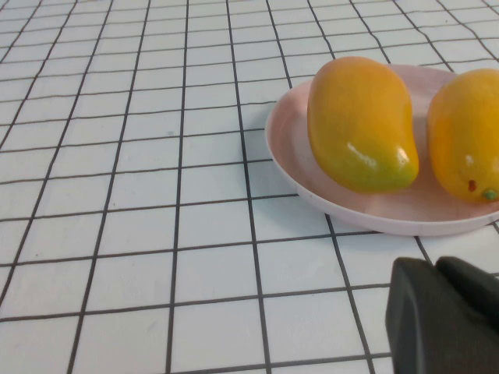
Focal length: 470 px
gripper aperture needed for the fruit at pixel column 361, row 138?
Something like 6.3 cm.
